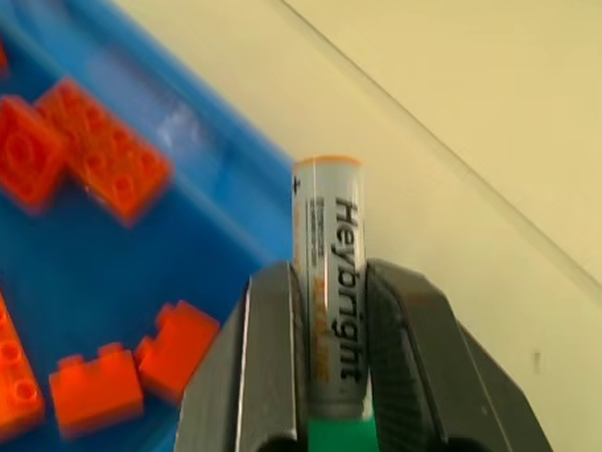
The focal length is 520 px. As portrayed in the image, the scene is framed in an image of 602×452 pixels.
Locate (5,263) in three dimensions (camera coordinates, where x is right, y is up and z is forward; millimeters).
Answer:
(-116, -15, 194)

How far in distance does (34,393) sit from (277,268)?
131 mm

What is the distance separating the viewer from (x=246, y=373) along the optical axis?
0.210ft

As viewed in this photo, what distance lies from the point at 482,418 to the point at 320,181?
49mm

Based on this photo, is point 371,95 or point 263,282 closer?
point 263,282

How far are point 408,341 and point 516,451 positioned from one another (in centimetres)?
1.7

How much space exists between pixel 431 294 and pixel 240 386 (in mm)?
33

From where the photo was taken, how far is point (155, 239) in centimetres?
21.2

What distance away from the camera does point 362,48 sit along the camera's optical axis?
0.913 ft

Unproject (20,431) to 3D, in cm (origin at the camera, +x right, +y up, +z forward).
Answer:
(-9.9, -7.3, 17.2)

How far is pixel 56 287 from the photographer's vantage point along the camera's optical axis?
0.642 ft

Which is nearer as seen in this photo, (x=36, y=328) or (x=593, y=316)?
(x=36, y=328)

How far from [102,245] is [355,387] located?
0.150 m

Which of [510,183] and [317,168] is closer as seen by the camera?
[317,168]

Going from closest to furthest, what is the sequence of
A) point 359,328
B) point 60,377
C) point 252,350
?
point 252,350 < point 359,328 < point 60,377

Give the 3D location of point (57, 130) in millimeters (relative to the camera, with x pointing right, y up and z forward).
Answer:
(-100, 39, 206)

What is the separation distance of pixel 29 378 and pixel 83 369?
0.82 inches

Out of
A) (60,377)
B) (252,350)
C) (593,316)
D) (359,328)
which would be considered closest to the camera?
(252,350)

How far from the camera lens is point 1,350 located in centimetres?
17.4

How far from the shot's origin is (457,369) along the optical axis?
66 mm

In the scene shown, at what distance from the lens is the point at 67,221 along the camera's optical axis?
0.676 feet

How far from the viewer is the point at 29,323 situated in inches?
7.39

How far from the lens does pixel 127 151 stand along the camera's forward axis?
211mm
